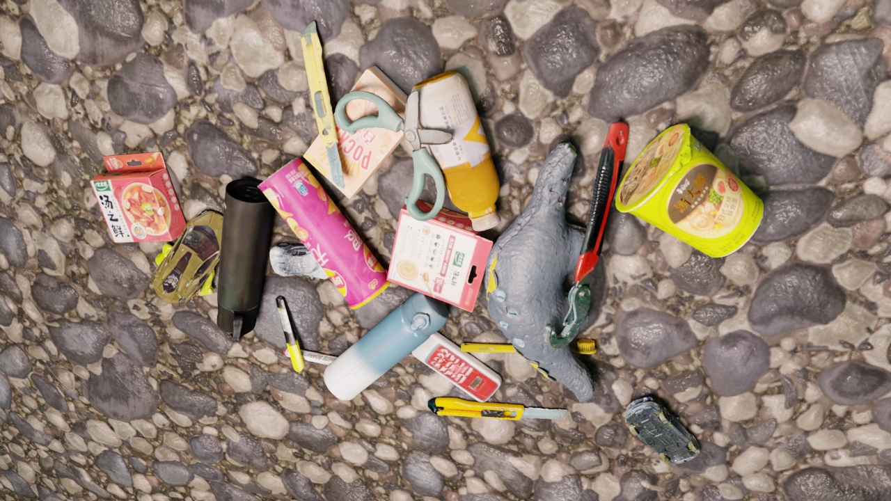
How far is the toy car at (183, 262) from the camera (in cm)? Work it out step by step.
Opposite edges: (201, 211), (185, 303)
Actual span ≈ 14.0 cm
Apparent span = √((201 − 185)² + (303 − 211)²) = 93 px
Focal length ≈ 640 px
Distance from the camera = focal length × actual span / apparent span = 640 × 14.0 / 93 = 96.3 cm
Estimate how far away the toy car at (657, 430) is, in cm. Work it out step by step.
Opposite edges: (629, 403), (694, 458)
Actual span ≈ 11.6 cm
Apparent span = √((694 − 629)² + (458 − 403)²) = 85 px
Distance from the camera = focal length × actual span / apparent span = 640 × 11.6 / 85 = 87.3 cm
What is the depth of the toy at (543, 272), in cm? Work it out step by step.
Opposite edges: (564, 142), (578, 400)
Actual span ≈ 32.0 cm
Apparent span = √((578 − 564)² + (400 − 142)²) = 258 px
Distance from the camera = focal length × actual span / apparent span = 640 × 32.0 / 258 = 79.4 cm
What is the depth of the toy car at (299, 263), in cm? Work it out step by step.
Opposite edges: (271, 266), (324, 270)
Actual span ≈ 7.7 cm
Apparent span = √((324 − 271)² + (270 − 266)²) = 53 px
Distance from the camera = focal length × actual span / apparent span = 640 × 7.7 / 53 = 93.0 cm
